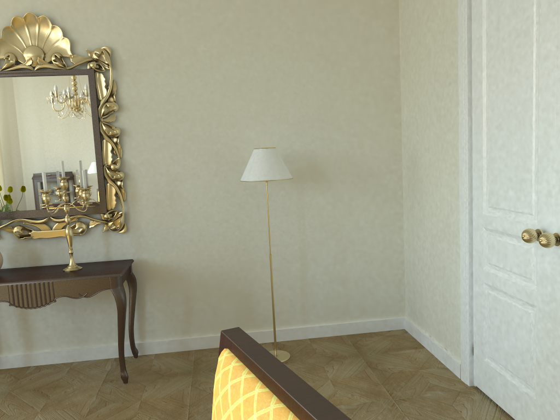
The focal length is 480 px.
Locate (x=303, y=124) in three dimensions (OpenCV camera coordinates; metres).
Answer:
(0.19, -0.66, 3.78)

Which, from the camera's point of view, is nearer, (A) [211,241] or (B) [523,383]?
(B) [523,383]

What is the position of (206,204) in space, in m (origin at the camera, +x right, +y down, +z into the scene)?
(-0.57, -0.04, 3.75)

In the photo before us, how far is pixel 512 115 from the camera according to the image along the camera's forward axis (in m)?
2.46

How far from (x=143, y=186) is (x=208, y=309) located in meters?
1.08

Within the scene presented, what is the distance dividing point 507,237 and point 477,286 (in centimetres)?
45

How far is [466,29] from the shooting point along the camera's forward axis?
2793mm

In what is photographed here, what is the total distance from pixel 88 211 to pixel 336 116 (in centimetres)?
202

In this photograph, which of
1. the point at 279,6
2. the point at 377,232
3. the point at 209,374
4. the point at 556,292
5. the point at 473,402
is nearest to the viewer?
the point at 556,292

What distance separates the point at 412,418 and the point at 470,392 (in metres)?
0.48

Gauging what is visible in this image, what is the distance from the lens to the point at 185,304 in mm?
3807

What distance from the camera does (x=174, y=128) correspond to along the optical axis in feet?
12.0

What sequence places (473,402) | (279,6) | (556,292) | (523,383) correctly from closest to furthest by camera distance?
1. (556,292)
2. (523,383)
3. (473,402)
4. (279,6)

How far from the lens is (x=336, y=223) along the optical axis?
3901 mm

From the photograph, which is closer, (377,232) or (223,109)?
(223,109)

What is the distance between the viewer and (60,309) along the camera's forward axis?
368 centimetres

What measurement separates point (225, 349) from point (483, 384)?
2.35m

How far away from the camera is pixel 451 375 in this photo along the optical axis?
3192 millimetres

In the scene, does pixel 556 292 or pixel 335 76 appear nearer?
pixel 556 292

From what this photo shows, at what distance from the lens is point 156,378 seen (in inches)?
132

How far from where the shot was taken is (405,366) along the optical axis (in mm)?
3363

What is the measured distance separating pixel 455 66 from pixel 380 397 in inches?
81.7

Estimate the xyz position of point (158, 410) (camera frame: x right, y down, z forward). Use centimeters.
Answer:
(-73, 121, 293)
